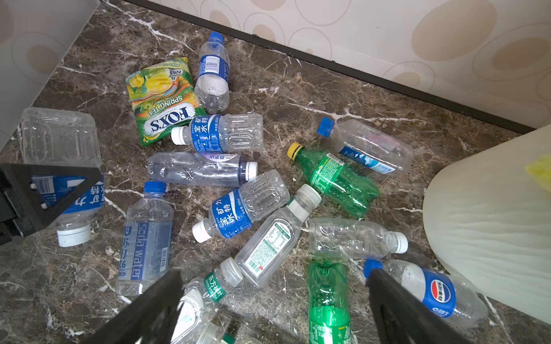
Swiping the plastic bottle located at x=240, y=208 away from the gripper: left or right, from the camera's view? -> left
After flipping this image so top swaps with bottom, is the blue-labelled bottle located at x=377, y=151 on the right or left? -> right
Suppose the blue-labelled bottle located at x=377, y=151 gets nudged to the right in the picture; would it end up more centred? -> no
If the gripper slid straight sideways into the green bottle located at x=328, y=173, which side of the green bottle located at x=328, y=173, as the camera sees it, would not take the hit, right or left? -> right
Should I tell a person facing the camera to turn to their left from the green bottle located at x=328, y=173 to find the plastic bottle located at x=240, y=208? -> no
